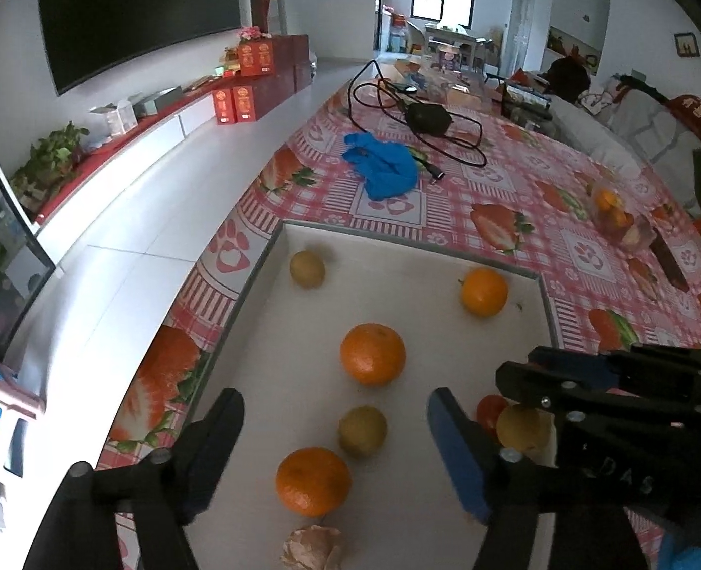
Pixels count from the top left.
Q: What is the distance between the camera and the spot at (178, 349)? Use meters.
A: About 0.172 meters.
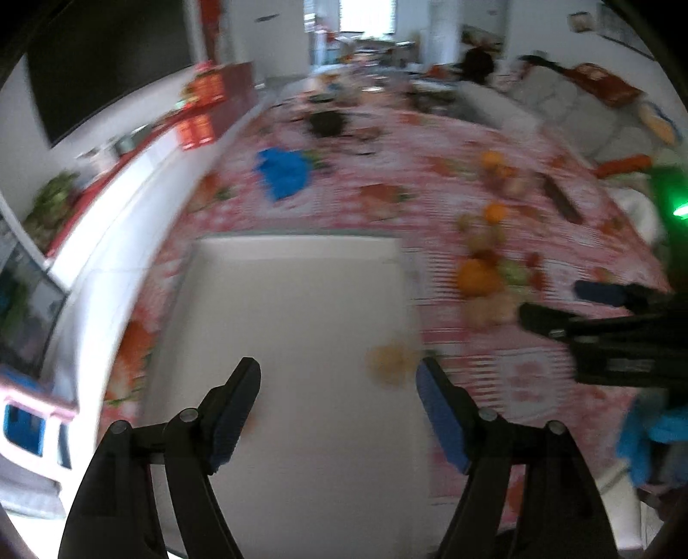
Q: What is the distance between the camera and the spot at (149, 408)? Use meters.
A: About 0.161 meters.
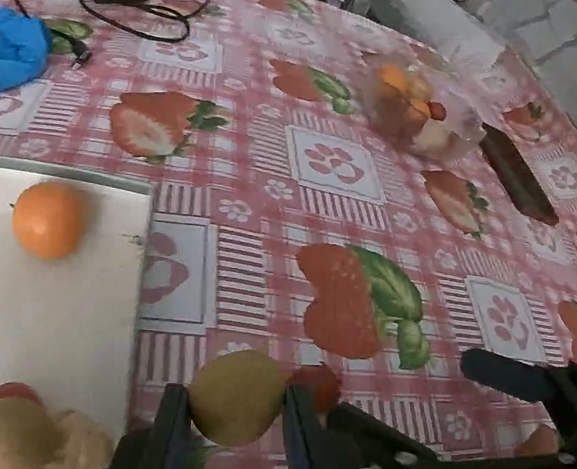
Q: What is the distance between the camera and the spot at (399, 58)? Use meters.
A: About 0.415 meters.
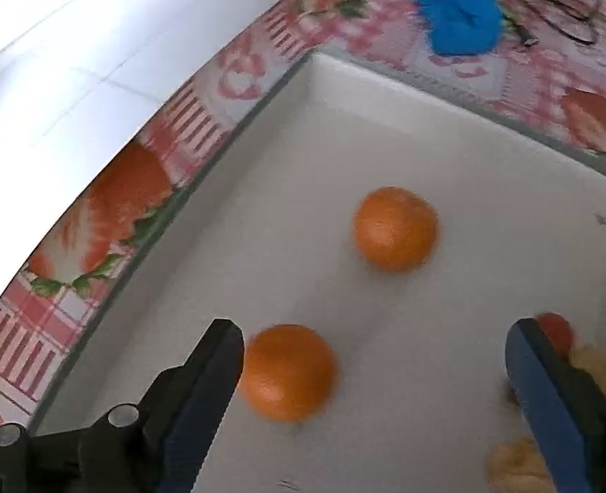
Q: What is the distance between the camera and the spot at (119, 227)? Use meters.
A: About 0.193 meters.
